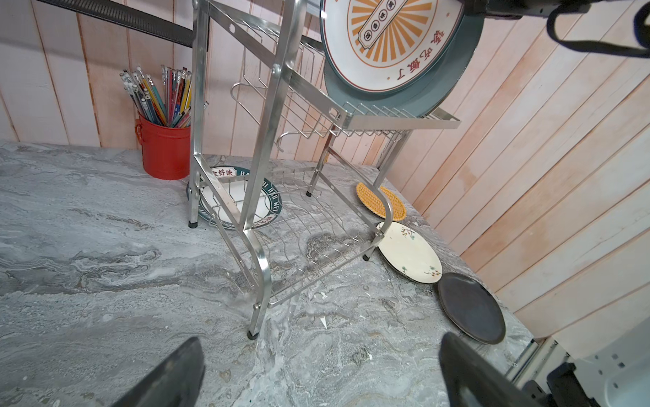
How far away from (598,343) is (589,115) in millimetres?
515

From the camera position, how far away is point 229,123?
642 millimetres

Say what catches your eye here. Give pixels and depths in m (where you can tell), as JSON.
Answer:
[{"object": "red pencil pot", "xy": [167, 150], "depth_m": 0.471}, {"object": "dish rack", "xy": [393, 121]}]

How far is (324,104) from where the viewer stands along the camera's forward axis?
0.189m

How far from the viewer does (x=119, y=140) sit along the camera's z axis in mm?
532

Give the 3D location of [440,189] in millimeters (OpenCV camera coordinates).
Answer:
(417, -44, 871)

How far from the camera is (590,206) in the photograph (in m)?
0.589

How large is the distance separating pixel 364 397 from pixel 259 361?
0.545 feet

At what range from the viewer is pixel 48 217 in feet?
1.185

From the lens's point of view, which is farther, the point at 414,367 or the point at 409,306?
the point at 409,306

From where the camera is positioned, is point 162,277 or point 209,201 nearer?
point 162,277

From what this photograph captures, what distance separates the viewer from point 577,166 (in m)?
0.605

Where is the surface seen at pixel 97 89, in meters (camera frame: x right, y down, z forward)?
(-0.449, -0.210, 0.470)

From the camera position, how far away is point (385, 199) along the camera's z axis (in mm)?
501

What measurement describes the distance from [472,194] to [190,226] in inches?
32.04

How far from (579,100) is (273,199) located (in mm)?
782

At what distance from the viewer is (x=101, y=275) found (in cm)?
33.2

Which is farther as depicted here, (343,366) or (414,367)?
(414,367)
